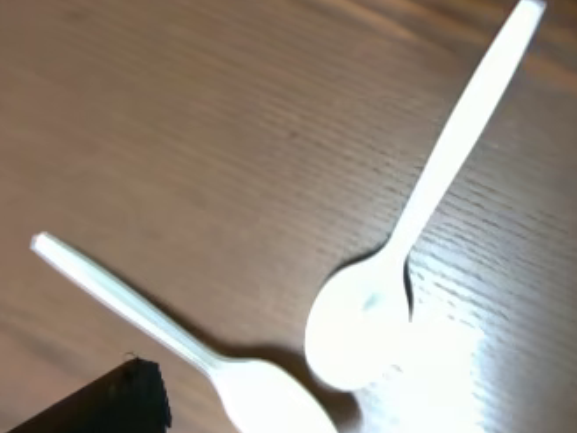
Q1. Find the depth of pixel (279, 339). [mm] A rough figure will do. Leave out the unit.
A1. 242

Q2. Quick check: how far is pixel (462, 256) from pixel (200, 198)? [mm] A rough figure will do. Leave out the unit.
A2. 107

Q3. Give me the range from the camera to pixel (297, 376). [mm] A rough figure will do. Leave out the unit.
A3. 244

